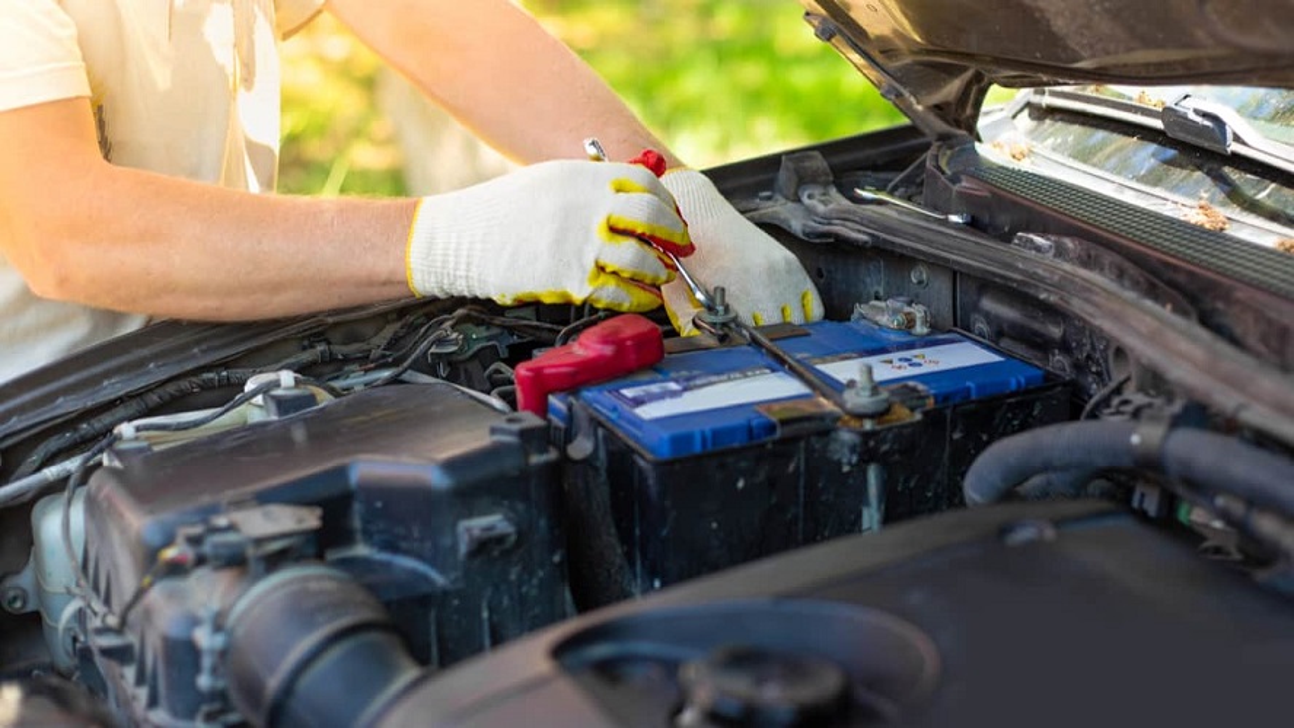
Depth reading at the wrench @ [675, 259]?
111.4 centimetres or so.
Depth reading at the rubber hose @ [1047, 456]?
84.3 centimetres or so.
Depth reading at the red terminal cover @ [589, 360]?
96.0 centimetres or so.
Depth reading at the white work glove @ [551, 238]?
107.3 centimetres or so.
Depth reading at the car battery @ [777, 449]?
90.2 centimetres or so.
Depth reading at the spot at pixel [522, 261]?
107.5 centimetres or so.
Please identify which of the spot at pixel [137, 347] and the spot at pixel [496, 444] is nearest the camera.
The spot at pixel [496, 444] is closer to the camera.
